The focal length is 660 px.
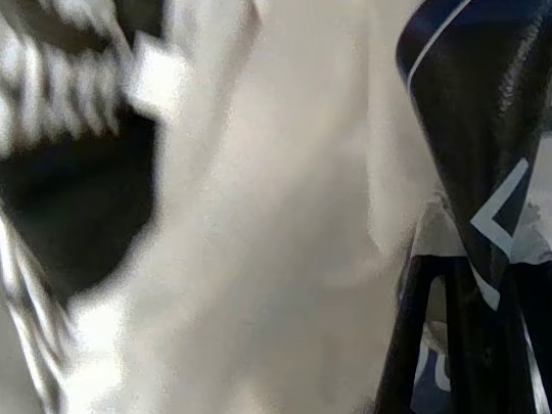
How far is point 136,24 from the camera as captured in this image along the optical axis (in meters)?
0.250

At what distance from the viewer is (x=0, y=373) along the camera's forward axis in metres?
0.779

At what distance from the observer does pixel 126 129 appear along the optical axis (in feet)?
0.807

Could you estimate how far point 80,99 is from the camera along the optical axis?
0.830ft

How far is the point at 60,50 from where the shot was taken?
25.2 centimetres

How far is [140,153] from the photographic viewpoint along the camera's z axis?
241 mm
